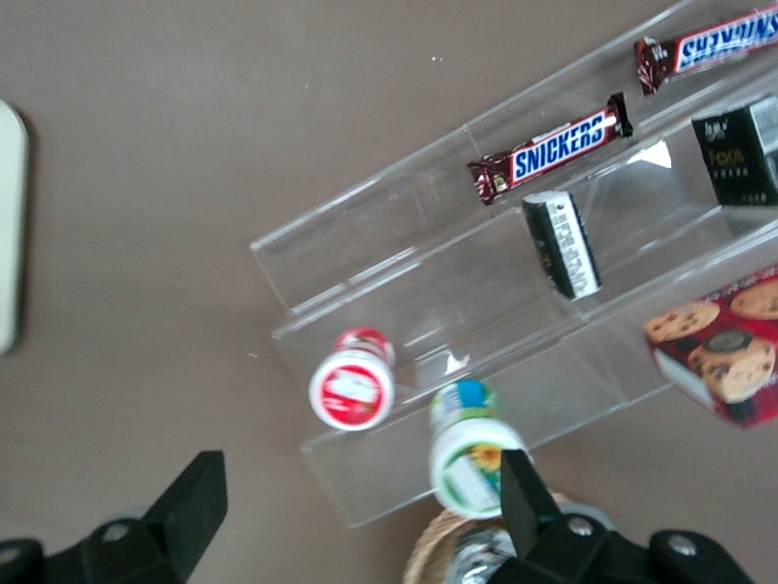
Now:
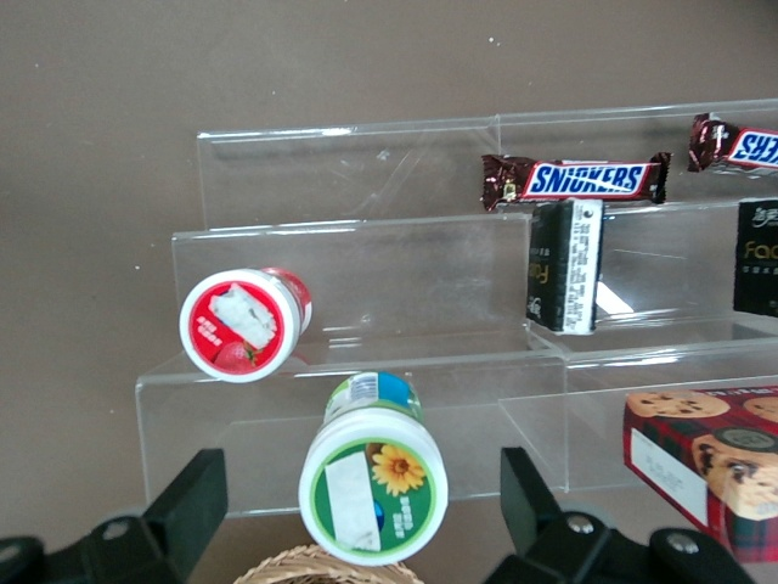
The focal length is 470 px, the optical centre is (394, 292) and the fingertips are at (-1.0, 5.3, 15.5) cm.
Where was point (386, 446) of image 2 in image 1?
[476, 446]
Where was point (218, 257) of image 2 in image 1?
[309, 335]
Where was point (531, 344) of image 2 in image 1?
[562, 305]
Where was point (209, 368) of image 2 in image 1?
[346, 426]
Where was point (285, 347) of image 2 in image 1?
[387, 394]
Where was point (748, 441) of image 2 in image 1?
[726, 343]
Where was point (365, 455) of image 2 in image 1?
[466, 456]
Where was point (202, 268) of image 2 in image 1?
[302, 348]
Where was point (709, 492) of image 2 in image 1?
[709, 389]
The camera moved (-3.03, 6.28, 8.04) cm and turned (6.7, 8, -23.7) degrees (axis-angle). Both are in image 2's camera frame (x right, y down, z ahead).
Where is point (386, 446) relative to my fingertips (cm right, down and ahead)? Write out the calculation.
In image 1: (476, 446)
Lens distortion: small
Corrected for the turn = (476, 446) rotated by (-6.7, -8, 23.7) degrees = (331, 515)
Shift in y = 515 - 446 = 69 px
Pixels from centre = 515 - 292 = 223 px
Depth = (focal length * move down - pixels from centre * move ahead) / shift = (470 * 6.28 - 223 * 8.04) / 69 = (2951.6 - 1792.92) / 69 = 1158.68 / 69 = 16.8 cm
Right of the camera = (x - centre x) * depth / focal length = (386 - 394) * 16.8 / 470 = -0.3 cm
Down from the camera = (y - centre y) * depth / focal length = (446 - 292) * 16.8 / 470 = 5.5 cm
From the fingertips = (right, down, depth) - fingertips = (-0.3, 5.5, 16.8) - (-1.0, 5.3, 15.5) = (0.7, 0.2, 1.3) cm
Between the fingers? maybe
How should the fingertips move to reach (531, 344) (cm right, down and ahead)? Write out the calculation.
In image 1: (562, 305)
Lens distortion: small
Corrected for the turn = (562, 305) rotated by (-6.7, -8, 23.7) degrees = (465, 410)
Shift in x = 465 - 531 = -66 px
Pixels from centre = 465 - 394 = 71 px
Depth = (focal length * move right - pixels from centre * move ahead) / shift = (470 * (-3.03) - 71 * 8.04) / (-66) = (-1424.1 - 570.84) / (-66) = -1994.94 / (-66) = 30.2 cm
Right of the camera = (x - centre x) * depth / focal length = (531 - 394) * 30.2 / 470 = 8.8 cm
Down from the camera = (y - centre y) * depth / focal length = (344 - 292) * 30.2 / 470 = 3.3 cm
From the fingertips = (right, down, depth) - fingertips = (8.8, 3.3, 30.2) - (-1.0, 5.3, 15.5) = (9.8, -2.0, 14.7) cm
Between the fingers? no
